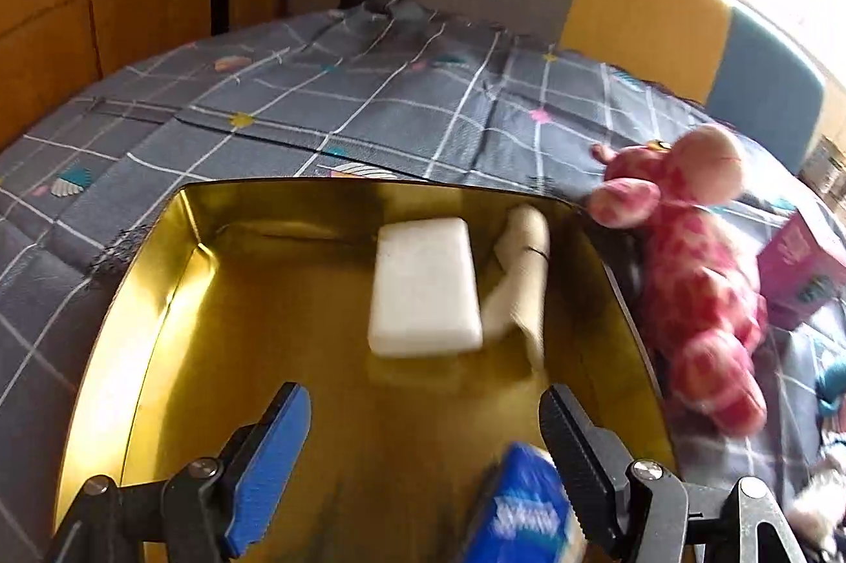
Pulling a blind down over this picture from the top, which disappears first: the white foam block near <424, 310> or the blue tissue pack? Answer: the white foam block
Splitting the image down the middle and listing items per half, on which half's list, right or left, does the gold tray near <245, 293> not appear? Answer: right
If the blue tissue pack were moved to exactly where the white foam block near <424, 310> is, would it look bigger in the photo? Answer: no
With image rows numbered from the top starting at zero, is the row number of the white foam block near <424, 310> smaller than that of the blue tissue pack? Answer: yes
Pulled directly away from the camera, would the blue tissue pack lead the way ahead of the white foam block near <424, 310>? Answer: no
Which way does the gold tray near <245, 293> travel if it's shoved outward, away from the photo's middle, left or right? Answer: left
